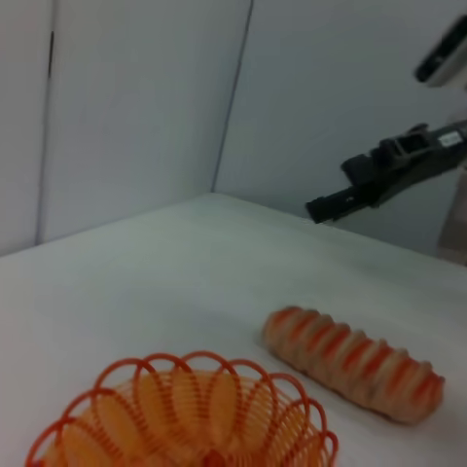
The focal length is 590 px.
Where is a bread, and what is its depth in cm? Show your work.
Position in the image: (350, 359)
Opposite edges: (265, 325), (440, 403)
Apparent size = √((440 - 265)² + (403 - 325)²) = 192 px
Physical size ≈ 13.9 cm
Depth = focal length × physical size / apparent size = 590 × 13.9 / 192 = 42.7 cm
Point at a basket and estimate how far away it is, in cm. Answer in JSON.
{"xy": [184, 417], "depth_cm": 36.7}
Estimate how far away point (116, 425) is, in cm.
33.6
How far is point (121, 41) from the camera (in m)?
0.632
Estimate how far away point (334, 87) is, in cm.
84.9
